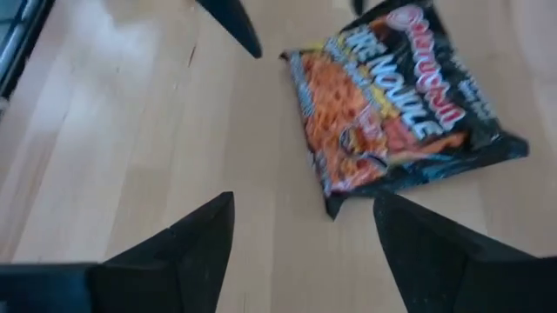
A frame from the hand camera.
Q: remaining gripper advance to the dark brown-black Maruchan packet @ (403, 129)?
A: about 7.6 cm
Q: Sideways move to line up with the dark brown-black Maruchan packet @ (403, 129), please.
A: 6.8 cm to the right
